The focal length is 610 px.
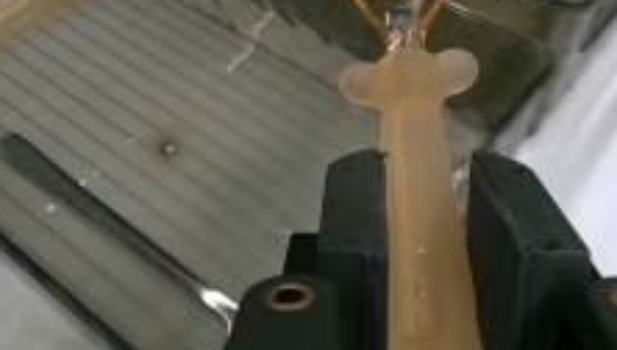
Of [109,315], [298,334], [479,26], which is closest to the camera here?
[298,334]

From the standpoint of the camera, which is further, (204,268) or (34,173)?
(34,173)

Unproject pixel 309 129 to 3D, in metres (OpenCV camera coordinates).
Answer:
(0.001, -0.021, 0.277)

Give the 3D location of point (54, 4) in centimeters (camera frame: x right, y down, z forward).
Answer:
(-13.3, -9.1, 33.2)

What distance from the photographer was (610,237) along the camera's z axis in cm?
23.8

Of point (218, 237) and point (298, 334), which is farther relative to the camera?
point (218, 237)

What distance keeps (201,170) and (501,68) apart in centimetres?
13.3

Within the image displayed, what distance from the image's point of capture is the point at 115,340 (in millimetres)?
219

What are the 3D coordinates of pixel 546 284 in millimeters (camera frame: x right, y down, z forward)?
(29, 13, 71)

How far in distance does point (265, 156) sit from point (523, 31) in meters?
0.121

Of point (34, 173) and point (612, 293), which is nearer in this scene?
point (612, 293)

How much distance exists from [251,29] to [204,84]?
0.039 meters

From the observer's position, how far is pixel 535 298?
7.2 centimetres

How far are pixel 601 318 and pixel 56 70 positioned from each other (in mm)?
293

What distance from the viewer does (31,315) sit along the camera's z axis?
0.231 meters

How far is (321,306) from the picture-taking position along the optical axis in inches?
2.72

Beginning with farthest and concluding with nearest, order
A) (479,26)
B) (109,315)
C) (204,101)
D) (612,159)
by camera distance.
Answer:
(204,101)
(612,159)
(109,315)
(479,26)

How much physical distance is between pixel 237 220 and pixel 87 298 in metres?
0.062

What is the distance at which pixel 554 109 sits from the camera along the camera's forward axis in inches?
10.92

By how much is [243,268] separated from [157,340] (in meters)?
0.040

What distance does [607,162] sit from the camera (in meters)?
0.258

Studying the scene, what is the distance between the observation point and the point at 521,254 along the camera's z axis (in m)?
0.072

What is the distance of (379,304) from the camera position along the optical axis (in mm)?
76
